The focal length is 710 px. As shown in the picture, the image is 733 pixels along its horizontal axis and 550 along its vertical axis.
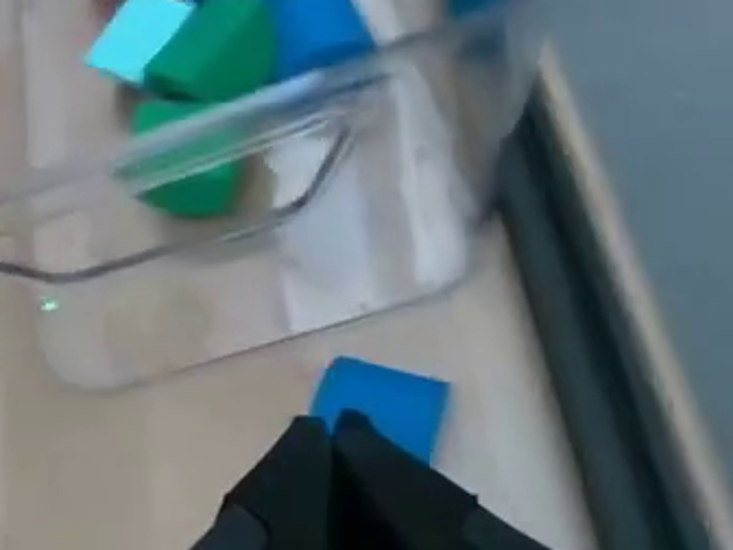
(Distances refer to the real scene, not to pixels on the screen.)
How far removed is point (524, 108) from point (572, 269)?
0.173 ft

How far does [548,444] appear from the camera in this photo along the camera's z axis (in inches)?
7.09

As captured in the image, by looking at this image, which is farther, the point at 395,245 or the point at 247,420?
the point at 395,245

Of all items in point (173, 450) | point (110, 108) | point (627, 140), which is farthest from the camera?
point (110, 108)

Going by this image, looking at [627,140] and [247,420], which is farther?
[627,140]

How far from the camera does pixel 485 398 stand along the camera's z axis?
0.614 feet

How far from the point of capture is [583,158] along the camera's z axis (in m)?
0.20

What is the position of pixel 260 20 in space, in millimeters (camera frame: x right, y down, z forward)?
(-35, -82, 231)

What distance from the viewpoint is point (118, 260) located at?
220 mm

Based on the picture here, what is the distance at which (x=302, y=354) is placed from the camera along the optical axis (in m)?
0.20

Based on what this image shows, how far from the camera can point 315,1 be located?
9.28 inches

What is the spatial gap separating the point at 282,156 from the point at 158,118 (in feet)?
0.14

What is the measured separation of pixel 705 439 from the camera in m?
0.16

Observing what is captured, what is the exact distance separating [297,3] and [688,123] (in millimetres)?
122

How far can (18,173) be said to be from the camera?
0.797 feet

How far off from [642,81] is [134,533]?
0.19 metres

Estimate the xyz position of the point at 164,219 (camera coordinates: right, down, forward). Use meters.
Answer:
(-0.066, -0.018, 0.225)

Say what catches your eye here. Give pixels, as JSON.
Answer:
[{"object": "clear tray", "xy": [190, 188]}, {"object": "small blue block", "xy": [385, 402]}]
